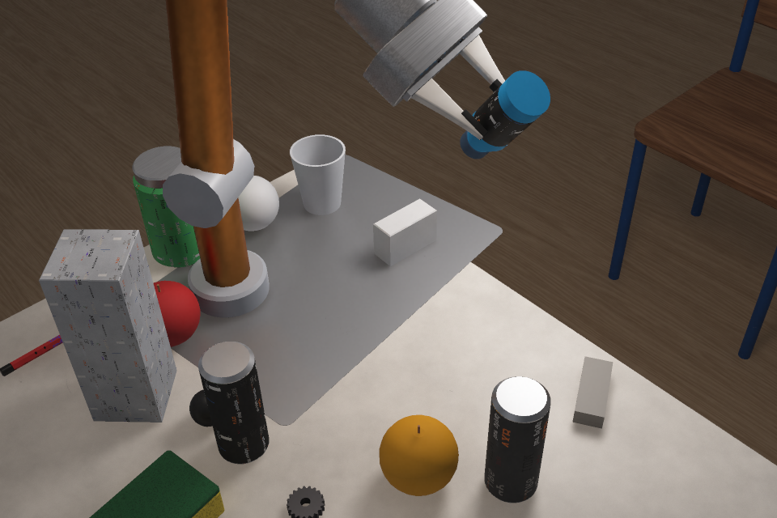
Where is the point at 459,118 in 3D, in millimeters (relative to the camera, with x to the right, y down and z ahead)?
(63, -125, 787)

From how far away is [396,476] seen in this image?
83.5cm

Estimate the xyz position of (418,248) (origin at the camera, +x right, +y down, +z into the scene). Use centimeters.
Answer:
(3.8, -1.3, 113.9)

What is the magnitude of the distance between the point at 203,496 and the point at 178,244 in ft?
1.217

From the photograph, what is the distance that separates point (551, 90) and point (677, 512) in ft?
7.637

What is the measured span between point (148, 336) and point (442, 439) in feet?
1.029

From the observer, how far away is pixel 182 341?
3.307 feet

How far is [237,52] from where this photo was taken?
3253 millimetres

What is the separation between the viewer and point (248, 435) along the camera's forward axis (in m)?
0.872

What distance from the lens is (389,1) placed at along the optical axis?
76.6 cm

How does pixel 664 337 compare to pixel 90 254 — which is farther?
pixel 664 337

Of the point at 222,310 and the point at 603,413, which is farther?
the point at 222,310

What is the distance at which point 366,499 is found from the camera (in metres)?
0.869

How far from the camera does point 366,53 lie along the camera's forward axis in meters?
3.225

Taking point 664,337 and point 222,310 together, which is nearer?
point 222,310

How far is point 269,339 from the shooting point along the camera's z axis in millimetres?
1032

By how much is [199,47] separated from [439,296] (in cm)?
42.4

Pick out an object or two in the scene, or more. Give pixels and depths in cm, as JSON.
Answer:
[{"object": "can", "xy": [515, 438], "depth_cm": 79.0}, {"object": "jar", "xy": [156, 214], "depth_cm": 106.5}]
